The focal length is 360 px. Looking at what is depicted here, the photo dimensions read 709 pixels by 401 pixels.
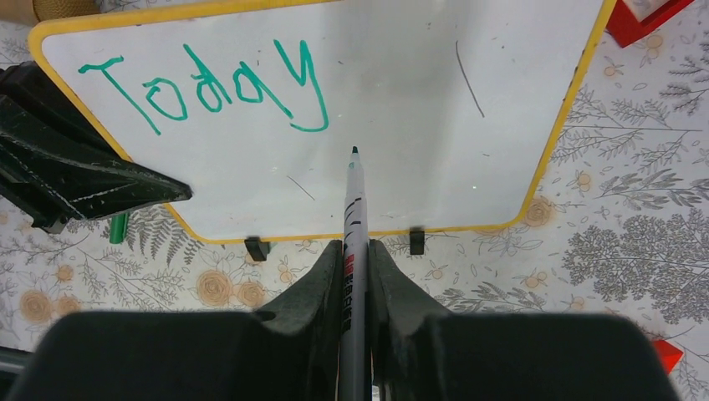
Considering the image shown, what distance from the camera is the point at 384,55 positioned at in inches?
7.60

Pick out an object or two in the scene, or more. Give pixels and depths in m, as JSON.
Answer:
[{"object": "green marker", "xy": [354, 209], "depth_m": 0.154}]

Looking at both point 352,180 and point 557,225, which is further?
point 557,225

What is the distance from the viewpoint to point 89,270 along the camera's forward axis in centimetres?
39.3

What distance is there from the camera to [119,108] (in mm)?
223

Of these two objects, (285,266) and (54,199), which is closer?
(54,199)

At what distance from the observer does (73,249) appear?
15.47 inches

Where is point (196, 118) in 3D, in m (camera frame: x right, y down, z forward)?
(-0.102, -0.055, 0.229)

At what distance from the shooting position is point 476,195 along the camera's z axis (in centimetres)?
29.1

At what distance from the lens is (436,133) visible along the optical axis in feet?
0.778

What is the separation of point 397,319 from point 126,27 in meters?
0.204

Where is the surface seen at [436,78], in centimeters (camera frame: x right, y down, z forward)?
(4.4, -7.2, 20.5)

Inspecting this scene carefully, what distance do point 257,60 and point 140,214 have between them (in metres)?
0.271

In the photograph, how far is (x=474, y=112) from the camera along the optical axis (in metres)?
0.225

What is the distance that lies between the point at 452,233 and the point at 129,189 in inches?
10.91

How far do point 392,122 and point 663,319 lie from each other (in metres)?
0.325

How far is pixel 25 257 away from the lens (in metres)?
0.400

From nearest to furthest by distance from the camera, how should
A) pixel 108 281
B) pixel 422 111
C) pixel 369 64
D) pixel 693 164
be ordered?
1. pixel 369 64
2. pixel 422 111
3. pixel 693 164
4. pixel 108 281
